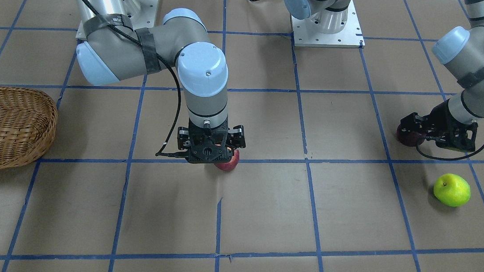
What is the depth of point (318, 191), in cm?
82.5
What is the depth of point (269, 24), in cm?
110.9
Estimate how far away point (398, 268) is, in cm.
73.8
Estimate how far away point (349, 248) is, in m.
0.755
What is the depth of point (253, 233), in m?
0.765
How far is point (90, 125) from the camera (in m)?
0.893
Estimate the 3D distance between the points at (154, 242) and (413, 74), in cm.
94.8
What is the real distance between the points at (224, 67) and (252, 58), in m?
0.576
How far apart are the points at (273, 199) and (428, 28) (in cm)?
89.2
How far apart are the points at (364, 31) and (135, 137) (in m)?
0.873
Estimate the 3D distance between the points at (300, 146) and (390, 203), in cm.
27.8
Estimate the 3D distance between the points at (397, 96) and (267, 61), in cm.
43.4
